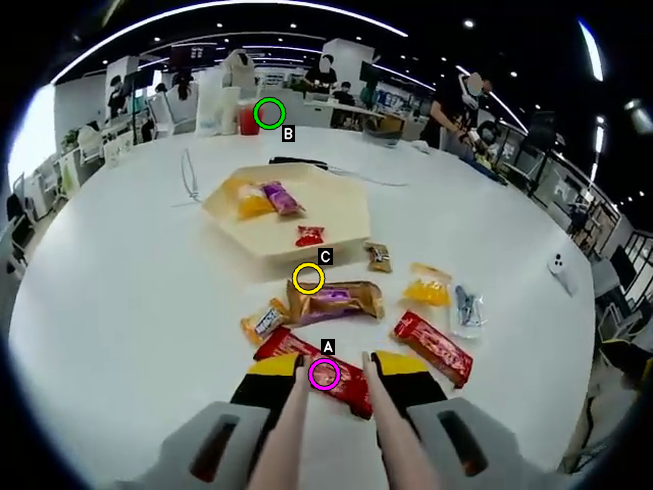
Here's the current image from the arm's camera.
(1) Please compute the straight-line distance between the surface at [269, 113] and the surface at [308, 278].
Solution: 138.4 cm
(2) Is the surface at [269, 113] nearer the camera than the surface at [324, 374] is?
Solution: No
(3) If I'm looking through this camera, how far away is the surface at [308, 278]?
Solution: 20.9 cm
